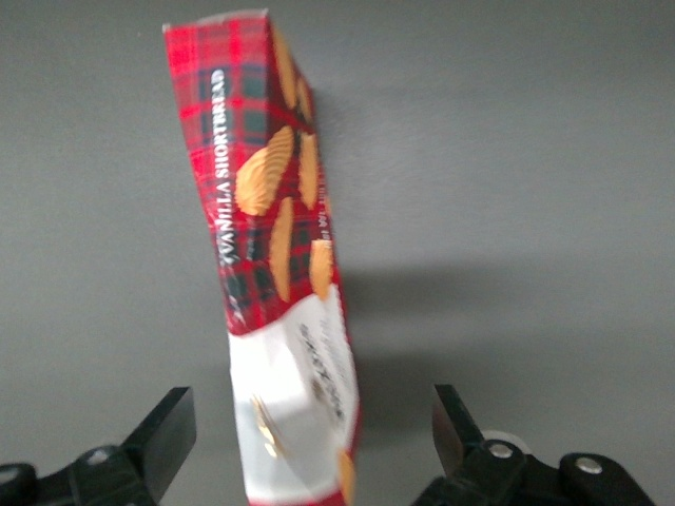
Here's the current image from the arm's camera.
The distance from the camera to the spot at (22, 413) is 0.29 metres.
From the viewpoint of this photo, the spot at (428, 58) is 0.25 metres away.
The spot at (82, 358) lies at roughly 0.28 metres from the camera.
The camera sees the spot at (164, 164) at a depth of 0.27 metres.
The spot at (136, 403) is at a depth of 0.28 metres.
The estimated depth of the spot at (539, 432) from the camera is 0.26 metres.
The spot at (514, 290) sits 0.26 metres from the camera.
